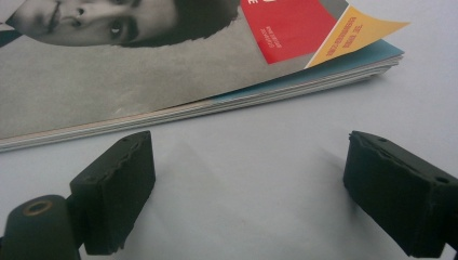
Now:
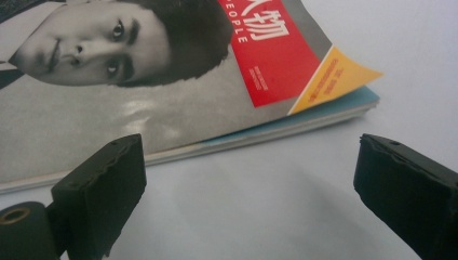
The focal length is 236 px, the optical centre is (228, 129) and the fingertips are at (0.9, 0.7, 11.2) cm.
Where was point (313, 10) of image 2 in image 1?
out of view
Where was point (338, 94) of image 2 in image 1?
[358, 47]
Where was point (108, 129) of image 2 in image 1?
[112, 87]
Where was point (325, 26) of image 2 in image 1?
out of view
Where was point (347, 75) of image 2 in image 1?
[366, 30]
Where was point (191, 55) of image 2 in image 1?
[199, 17]
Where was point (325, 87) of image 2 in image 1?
[344, 42]
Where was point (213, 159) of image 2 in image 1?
[224, 119]
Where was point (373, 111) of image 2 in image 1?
[394, 68]
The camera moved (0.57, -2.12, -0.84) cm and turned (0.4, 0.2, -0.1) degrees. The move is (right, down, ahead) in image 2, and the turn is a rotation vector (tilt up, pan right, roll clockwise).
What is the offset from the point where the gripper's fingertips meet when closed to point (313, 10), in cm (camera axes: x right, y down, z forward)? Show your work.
Same point in image 1: out of view, so can't triangulate
Depth ~ 18.6 cm
Right of the camera ~ 6.8 cm
Down from the camera ~ -9.5 cm
From the fingertips = (right, down, depth) - fingertips = (6.8, -9.5, 18.6) - (0.9, 0.7, 11.2) = (5.9, -10.2, 7.4) cm
Between the fingers? no
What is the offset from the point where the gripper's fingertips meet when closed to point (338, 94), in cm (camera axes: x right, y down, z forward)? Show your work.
Same point in image 1: (358, 47)
Lens distortion: small
With the camera's turn undone = (358, 47) rotated by (-0.4, -0.2, 0.1) degrees = (357, 49)
Shift in y = 49 - 94 = -45 px
Pixels from centre = 49 - 129 = -80 px
Depth = (focal length * move down - pixels from centre * move ahead) / shift = (236 * (-2.12) - (-80) * (-0.84)) / (-45) = (-500.32 - 67.2) / (-45) = -567.52 / (-45) = 12.6 cm
Right of the camera = (x - centre x) * depth / focal length = (338 - 228) * 12.6 / 236 = 5.9 cm
Down from the camera = (y - centre y) * depth / focal length = (94 - 129) * 12.6 / 236 = -1.9 cm
From the fingertips = (right, down, depth) - fingertips = (5.9, -1.9, 12.6) - (0.9, 0.7, 11.2) = (5.0, -2.6, 1.4) cm
Between the fingers? no
